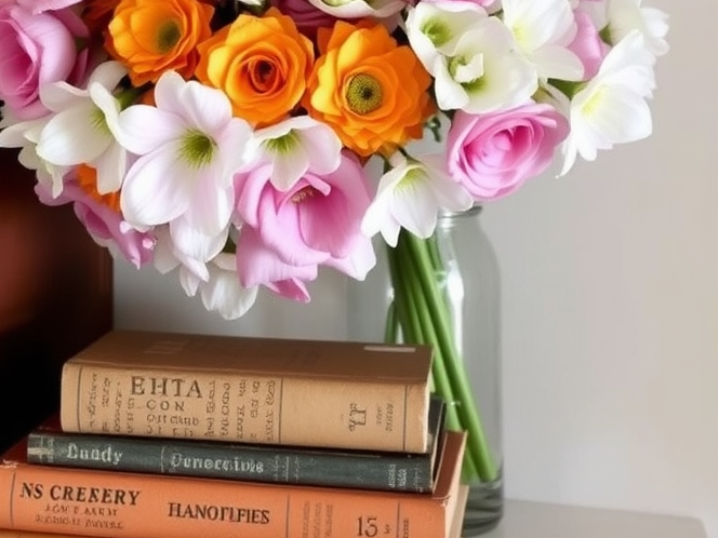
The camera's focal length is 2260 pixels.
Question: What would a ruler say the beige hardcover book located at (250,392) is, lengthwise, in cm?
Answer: 16.1 centimetres

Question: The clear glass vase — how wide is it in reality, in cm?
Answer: 7.3 centimetres

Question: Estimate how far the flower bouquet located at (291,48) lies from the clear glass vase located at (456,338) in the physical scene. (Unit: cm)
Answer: 24.8 centimetres

